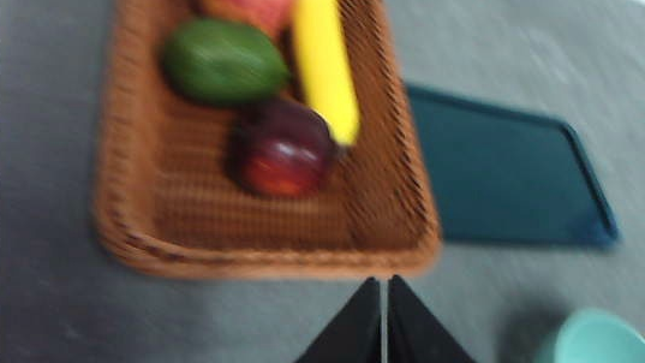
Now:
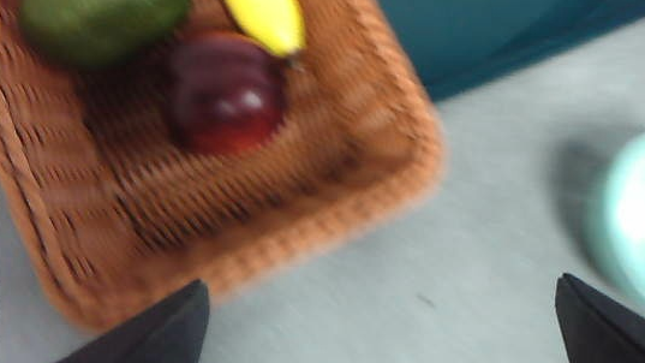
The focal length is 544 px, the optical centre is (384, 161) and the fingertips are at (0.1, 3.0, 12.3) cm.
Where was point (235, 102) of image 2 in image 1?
[301, 146]
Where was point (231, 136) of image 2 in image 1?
[281, 174]
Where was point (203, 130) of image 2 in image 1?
[265, 159]
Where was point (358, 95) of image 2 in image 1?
[378, 196]
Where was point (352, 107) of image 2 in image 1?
[368, 205]
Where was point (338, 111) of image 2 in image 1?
[353, 207]
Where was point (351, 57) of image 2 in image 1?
[384, 165]
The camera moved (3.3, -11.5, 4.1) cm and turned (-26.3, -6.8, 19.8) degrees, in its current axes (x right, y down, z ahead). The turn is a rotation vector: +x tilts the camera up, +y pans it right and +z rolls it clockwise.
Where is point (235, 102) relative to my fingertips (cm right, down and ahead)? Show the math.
Same point in image 1: (301, 146)
Lens distortion: small
Corrected for the turn = (301, 146) rotated by (26.3, 6.8, -19.8) degrees = (314, -97)
Disparity in y = -97 - 102 = -199 px
Pixels from centre = -97 - 161 = -258 px
Depth = (focal length × move down - pixels from centre × move ahead) / disparity = (544 × (-11.5) - (-258) × 4.1) / (-199) = (-6256 - (-1057.8)) / (-199) = -5198.2 / (-199) = 26.1 cm
Right of the camera = (x - centre x) × depth / focal length = (235 - 384) × 26.1 / 544 = -7.1 cm
Down from the camera = (y - centre y) × depth / focal length = (102 - 161) × 26.1 / 544 = -2.8 cm
From the fingertips = (right, down, depth) - fingertips = (-7.1, -2.8, 26.1) - (0.1, 3.0, 12.3) = (-7.2, -5.8, 13.8) cm
Would closing now pinch that exact spot? no
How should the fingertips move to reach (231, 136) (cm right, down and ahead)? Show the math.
Same point in image 1: (281, 174)
Lens distortion: small
Corrected for the turn = (281, 174) rotated by (26.3, 6.8, -19.8) degrees = (306, -58)
Disparity in y = -58 - 136 = -194 px
Pixels from centre = -58 - 161 = -219 px
Depth = (focal length × move down - pixels from centre × move ahead) / disparity = (544 × (-11.5) - (-219) × 4.1) / (-194) = (-6256 - (-897.9)) / (-194) = -5358.1 / (-194) = 27.6 cm
Right of the camera = (x - centre x) × depth / focal length = (231 - 384) × 27.6 / 544 = -7.8 cm
Down from the camera = (y - centre y) × depth / focal length = (136 - 161) × 27.6 / 544 = -1.3 cm
From the fingertips = (right, down, depth) - fingertips = (-7.8, -1.3, 27.6) - (0.1, 3.0, 12.3) = (-7.9, -4.3, 15.3) cm
Would closing now pinch that exact spot? no
